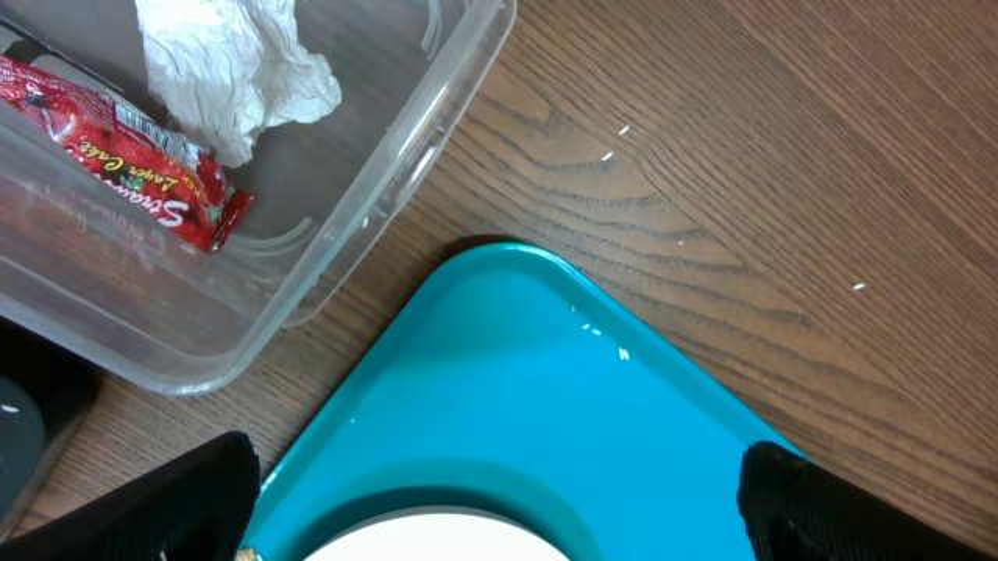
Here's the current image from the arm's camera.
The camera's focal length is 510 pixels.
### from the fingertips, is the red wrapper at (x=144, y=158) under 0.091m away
nope

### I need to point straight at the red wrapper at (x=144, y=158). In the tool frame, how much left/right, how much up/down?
left by 0.135m and up by 0.031m

